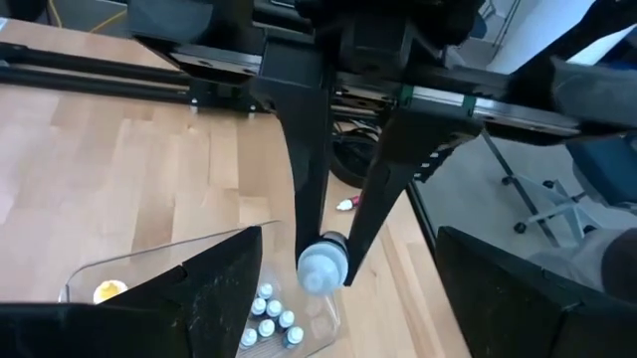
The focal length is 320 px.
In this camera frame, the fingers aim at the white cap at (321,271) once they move down.
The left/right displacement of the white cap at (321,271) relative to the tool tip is 1 centimeter left.
